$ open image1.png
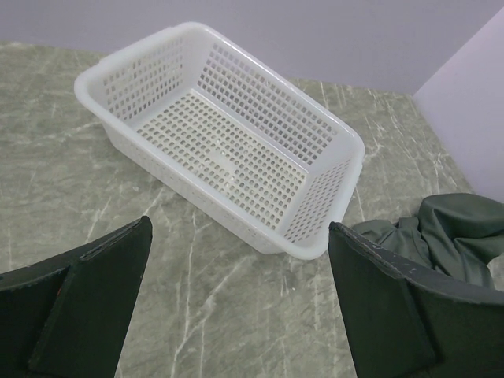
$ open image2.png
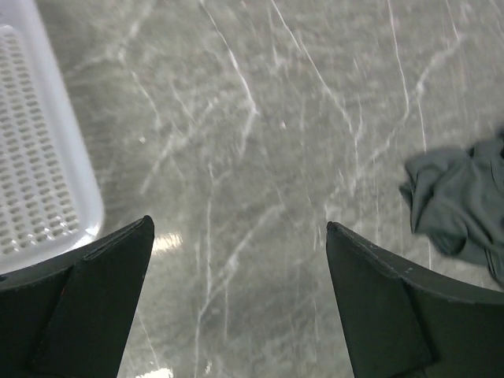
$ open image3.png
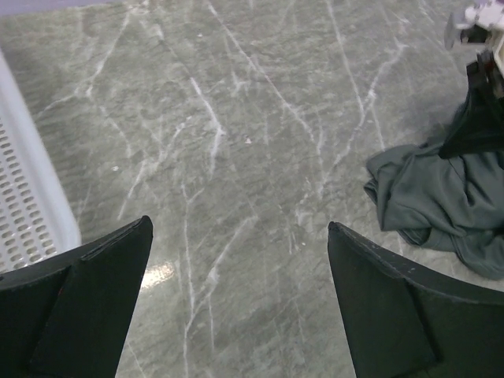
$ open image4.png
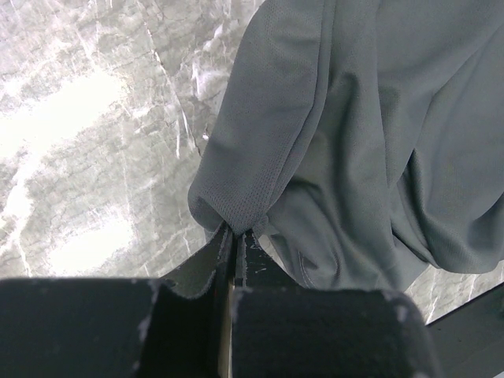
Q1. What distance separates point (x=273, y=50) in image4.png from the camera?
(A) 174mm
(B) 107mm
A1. A

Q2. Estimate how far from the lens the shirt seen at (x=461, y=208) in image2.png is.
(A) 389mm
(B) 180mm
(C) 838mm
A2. A

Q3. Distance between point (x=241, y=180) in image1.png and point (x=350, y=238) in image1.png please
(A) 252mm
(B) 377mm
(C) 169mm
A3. B

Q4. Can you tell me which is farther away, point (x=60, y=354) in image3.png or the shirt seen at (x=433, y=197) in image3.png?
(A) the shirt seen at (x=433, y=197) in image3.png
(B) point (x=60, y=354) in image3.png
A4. A

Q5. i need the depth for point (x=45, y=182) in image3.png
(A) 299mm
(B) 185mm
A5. A

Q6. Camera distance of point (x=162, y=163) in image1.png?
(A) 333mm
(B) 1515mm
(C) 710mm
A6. A

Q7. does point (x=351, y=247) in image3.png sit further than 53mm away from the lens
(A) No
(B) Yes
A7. B

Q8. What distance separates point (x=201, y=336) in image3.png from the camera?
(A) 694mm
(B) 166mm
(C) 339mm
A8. C

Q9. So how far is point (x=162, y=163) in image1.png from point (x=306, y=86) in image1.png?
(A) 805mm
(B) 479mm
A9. B

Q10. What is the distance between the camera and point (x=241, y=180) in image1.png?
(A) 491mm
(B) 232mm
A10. A

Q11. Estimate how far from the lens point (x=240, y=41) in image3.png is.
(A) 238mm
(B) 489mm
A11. B

